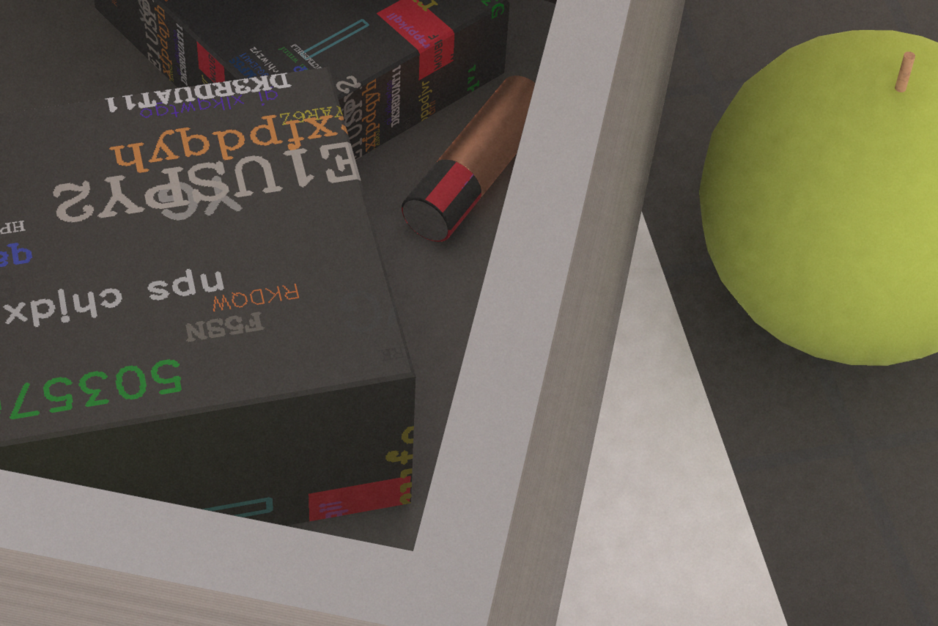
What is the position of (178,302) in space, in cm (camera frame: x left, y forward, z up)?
(6.2, 45.8, 0.2)

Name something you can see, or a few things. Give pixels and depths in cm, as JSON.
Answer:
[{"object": "battery", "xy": [470, 163], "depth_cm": 53.4}]

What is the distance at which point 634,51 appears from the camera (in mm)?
320

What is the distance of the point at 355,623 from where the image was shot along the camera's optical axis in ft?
0.724

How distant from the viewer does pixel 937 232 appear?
18.52 inches

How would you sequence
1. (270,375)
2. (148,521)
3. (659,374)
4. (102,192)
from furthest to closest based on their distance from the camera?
(659,374)
(102,192)
(270,375)
(148,521)

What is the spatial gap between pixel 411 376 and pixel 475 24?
0.132m

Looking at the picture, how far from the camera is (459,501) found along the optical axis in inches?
9.03

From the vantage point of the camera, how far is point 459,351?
0.515m

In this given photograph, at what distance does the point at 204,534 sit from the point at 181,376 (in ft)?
0.730

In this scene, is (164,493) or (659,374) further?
(659,374)

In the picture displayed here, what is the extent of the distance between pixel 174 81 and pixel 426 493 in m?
0.142

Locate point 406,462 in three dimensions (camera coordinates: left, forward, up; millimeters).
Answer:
(14, 473, -33)

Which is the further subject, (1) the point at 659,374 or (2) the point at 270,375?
(1) the point at 659,374

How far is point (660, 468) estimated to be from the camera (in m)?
0.500

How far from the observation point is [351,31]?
21.33 inches

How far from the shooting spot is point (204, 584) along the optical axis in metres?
0.222

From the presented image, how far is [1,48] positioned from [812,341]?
0.229 m
